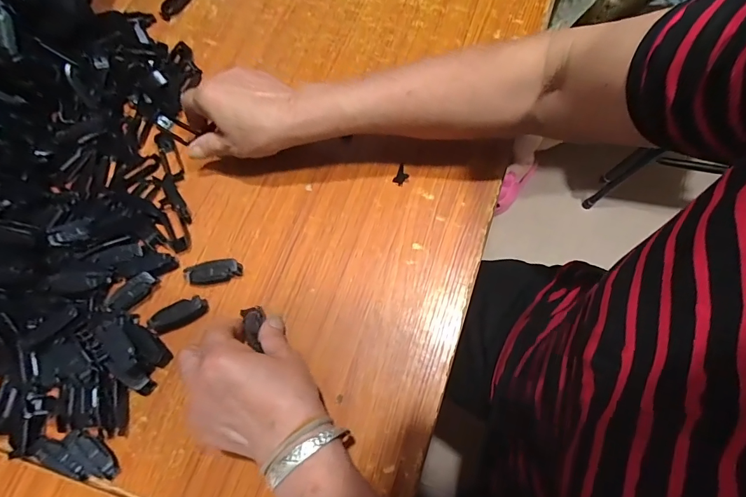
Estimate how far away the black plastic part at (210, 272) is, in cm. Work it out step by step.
Edges: (186, 277), (242, 267)
True size: about 5.5 cm
Size in the image = sqrt((242 - 186)^2 + (277 - 267)^2) = 57 px
Focal length: about 400 px
Distance = focal length * true size / size in the image = 400 * 5.5 / 57 = 38.6 cm
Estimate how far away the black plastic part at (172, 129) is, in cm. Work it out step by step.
Edges: (156, 115), (193, 140)
True size: about 4.8 cm
Size in the image = sqrt((193 - 156)^2 + (140 - 115)^2) = 45 px
Distance = focal length * true size / size in the image = 400 * 4.8 / 45 = 42.7 cm
